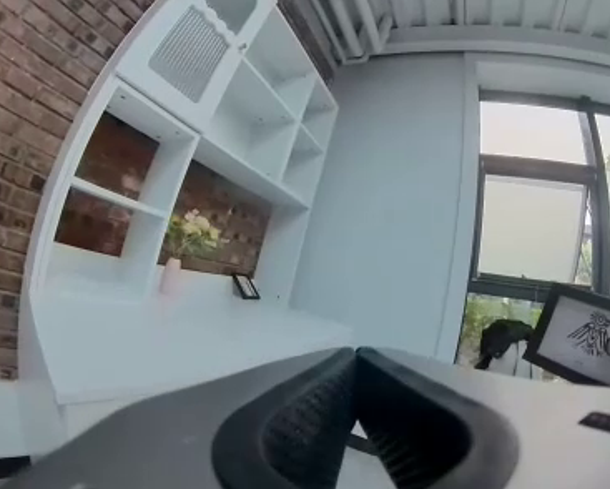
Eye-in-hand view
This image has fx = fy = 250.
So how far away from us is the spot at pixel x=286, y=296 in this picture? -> 122 centimetres
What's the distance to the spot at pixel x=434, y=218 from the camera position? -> 121 centimetres
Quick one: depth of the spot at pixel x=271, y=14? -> 77 centimetres
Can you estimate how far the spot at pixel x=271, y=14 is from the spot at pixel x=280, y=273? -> 116 centimetres
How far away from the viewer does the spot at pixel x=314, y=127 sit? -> 132 centimetres
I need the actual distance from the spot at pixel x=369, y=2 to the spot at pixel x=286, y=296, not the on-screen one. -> 206 centimetres
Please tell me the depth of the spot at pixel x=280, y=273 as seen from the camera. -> 126 centimetres
